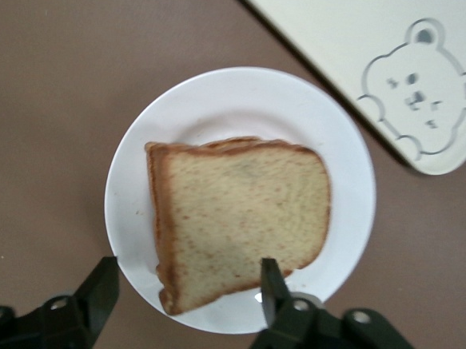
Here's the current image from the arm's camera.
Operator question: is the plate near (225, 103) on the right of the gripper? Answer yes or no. yes
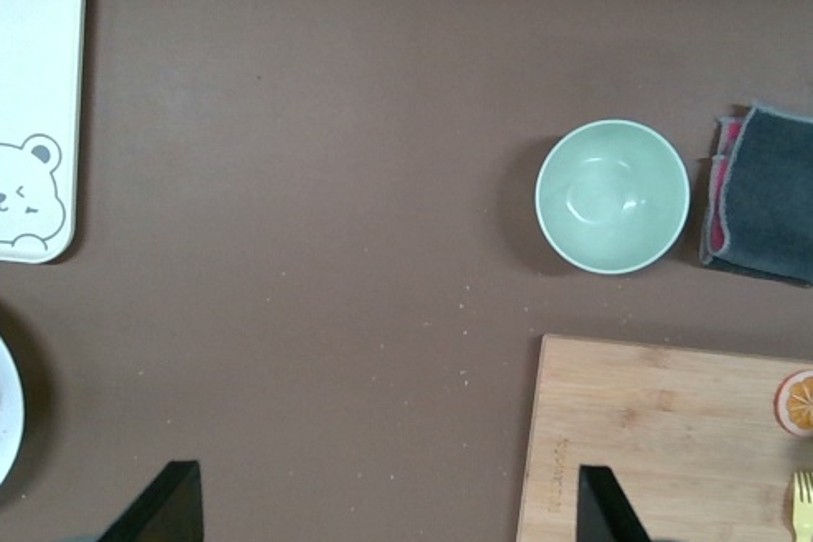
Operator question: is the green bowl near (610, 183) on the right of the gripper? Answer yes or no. yes
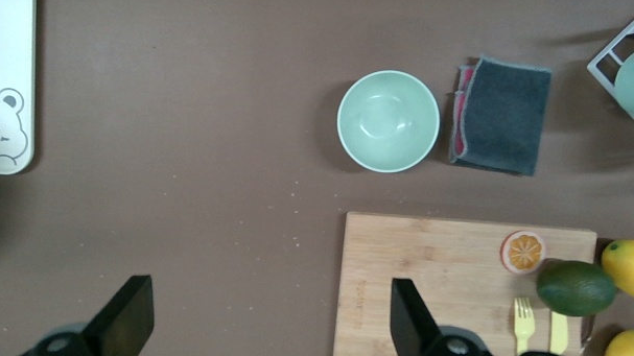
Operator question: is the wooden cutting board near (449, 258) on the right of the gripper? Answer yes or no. yes
